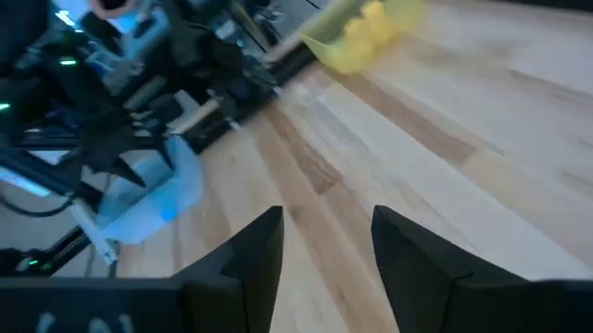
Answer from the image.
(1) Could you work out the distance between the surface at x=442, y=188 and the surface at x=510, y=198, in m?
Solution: around 0.057 meters
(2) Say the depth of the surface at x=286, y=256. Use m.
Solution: around 0.350 meters
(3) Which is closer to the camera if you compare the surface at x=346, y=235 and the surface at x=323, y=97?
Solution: the surface at x=346, y=235
